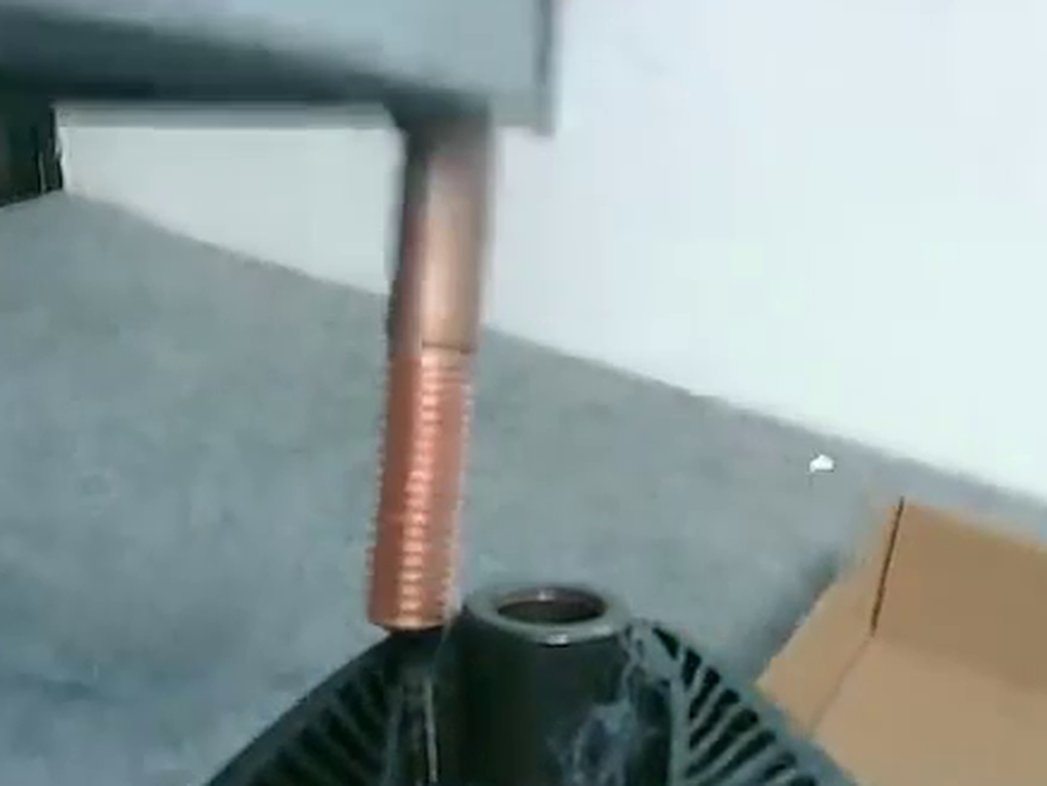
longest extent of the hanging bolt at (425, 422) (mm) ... 55
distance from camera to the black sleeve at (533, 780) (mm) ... 111
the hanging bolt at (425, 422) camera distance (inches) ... 4.5
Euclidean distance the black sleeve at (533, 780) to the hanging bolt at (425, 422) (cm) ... 3.9
